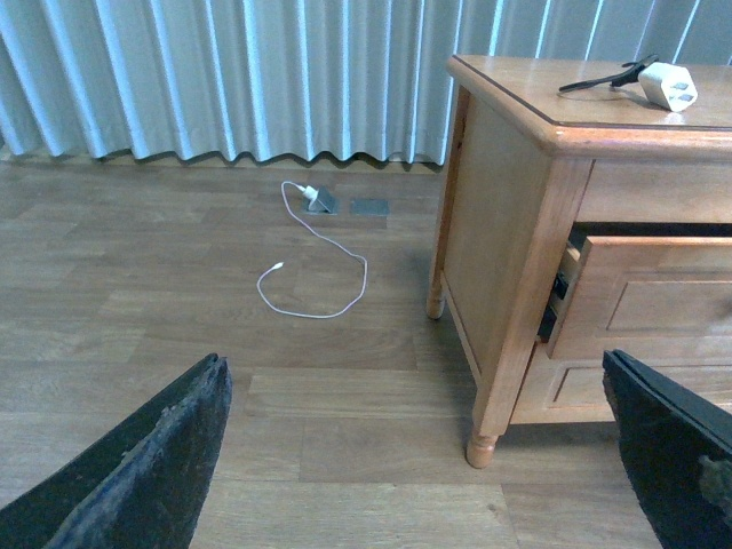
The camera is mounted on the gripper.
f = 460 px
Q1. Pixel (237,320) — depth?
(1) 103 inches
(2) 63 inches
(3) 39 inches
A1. 3

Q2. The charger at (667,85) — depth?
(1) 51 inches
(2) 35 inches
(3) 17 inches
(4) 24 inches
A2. 3

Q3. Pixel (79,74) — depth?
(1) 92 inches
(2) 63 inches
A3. 2

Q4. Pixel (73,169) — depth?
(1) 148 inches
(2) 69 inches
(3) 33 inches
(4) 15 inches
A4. 2

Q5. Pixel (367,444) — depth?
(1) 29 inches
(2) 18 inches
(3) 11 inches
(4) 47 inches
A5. 1

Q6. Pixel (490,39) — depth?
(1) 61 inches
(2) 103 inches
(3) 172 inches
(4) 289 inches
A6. 1

